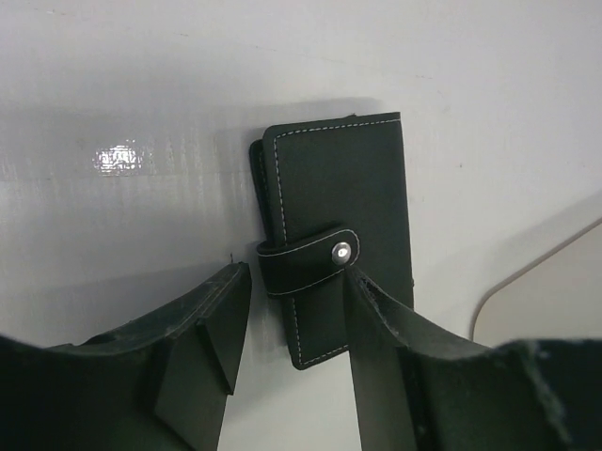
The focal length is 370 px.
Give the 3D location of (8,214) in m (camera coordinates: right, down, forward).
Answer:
(-0.088, -0.004, 0.108)

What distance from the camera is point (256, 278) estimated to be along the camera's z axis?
157mm

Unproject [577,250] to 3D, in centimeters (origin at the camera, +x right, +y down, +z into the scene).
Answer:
(24.6, 1.9, 32.9)

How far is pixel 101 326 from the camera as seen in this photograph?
0.415 ft

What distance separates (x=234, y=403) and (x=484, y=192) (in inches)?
7.87

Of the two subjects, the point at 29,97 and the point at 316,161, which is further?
the point at 316,161

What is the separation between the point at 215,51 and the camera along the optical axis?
135 mm

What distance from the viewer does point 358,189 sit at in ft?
0.51

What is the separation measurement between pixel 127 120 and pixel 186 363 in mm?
84

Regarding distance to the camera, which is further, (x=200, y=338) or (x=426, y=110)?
(x=426, y=110)

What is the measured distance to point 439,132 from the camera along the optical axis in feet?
0.69

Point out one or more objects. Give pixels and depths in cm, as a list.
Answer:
- card holder [334,208]: 15.1 cm

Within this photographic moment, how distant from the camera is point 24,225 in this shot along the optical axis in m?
0.11

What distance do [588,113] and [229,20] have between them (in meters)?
0.33

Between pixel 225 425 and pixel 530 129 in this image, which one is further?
pixel 530 129

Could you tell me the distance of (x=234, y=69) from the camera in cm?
13.9

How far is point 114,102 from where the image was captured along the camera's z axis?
0.391ft

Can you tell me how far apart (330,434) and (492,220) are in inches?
6.87
